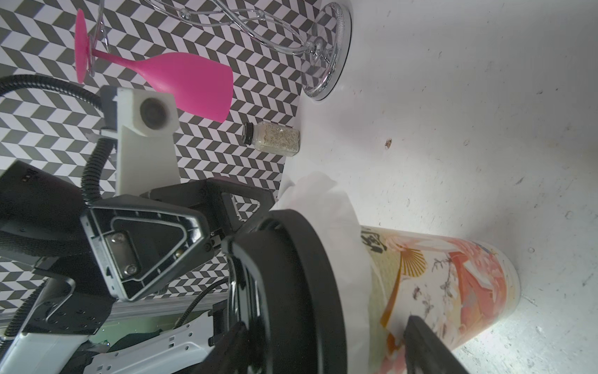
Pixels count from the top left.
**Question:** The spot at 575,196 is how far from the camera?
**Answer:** 14.6 cm

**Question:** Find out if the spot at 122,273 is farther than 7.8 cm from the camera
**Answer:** Yes

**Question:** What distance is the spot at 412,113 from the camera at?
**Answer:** 25.5 cm

